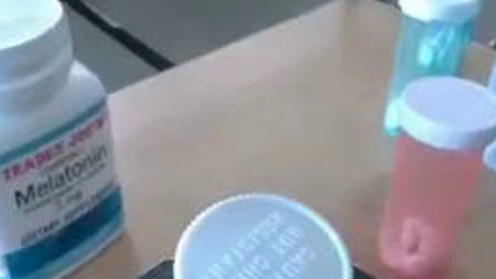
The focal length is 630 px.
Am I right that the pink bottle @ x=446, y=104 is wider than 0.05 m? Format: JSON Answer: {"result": false}
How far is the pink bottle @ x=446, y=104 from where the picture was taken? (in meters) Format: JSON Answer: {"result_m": 0.164}
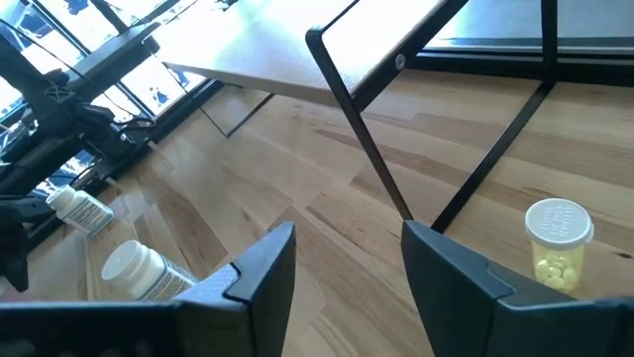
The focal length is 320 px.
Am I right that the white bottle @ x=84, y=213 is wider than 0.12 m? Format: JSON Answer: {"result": false}
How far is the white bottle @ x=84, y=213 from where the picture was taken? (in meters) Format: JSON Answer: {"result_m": 0.503}
